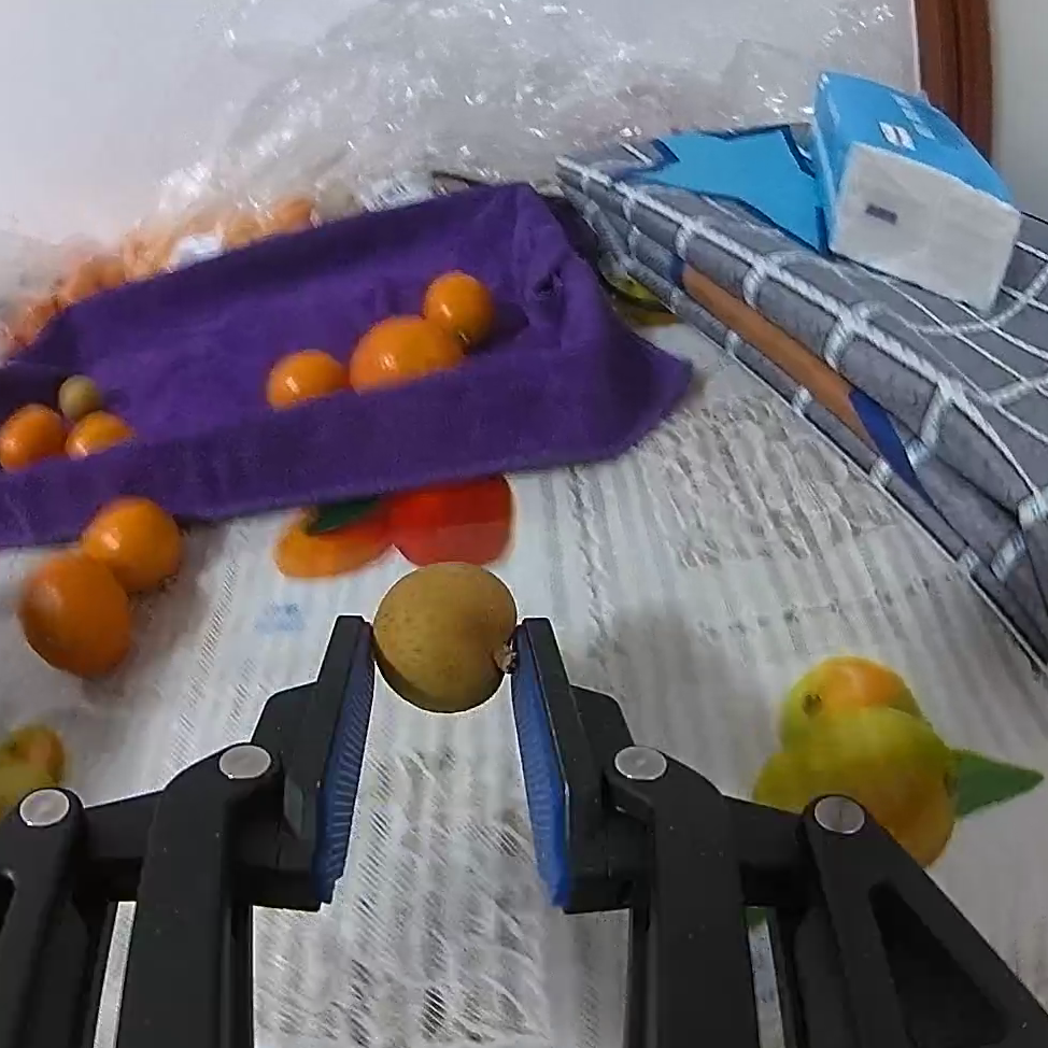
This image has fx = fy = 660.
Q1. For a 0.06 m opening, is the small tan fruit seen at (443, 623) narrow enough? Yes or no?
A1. Yes.

